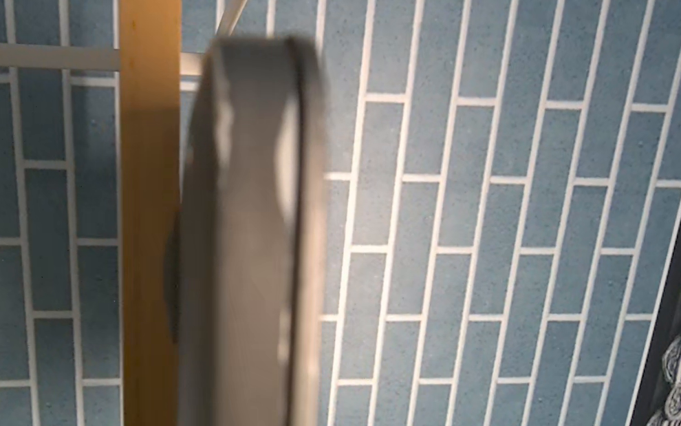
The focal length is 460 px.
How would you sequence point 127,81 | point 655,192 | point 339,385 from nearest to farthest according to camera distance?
point 127,81
point 339,385
point 655,192

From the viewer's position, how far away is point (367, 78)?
15.64 inches

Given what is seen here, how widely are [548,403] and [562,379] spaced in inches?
1.03

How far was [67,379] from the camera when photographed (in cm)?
34.5

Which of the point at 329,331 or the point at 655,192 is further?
the point at 655,192

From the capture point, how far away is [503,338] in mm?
489

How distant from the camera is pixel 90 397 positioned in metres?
0.355

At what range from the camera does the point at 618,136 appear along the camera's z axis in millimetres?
489

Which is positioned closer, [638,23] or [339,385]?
[339,385]

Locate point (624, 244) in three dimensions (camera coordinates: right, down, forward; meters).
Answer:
(0.249, 0.029, 0.514)

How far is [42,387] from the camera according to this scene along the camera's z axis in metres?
0.338

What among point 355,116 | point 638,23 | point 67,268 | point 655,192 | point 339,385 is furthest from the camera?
point 655,192

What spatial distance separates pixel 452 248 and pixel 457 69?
0.143 m

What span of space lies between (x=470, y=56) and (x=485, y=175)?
0.309 feet

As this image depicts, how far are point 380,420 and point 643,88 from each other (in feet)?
1.169

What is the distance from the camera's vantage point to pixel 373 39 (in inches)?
15.49

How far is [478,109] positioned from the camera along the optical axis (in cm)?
43.6

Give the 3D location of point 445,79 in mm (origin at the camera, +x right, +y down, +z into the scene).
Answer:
(78, -101, 421)

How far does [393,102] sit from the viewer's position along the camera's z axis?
409 mm

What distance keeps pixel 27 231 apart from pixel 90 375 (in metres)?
0.128

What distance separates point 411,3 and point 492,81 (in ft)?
0.305

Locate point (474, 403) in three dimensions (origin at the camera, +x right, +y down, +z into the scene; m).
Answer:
(0.121, 0.174, 0.493)

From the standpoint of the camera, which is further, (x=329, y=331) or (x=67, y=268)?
(x=329, y=331)
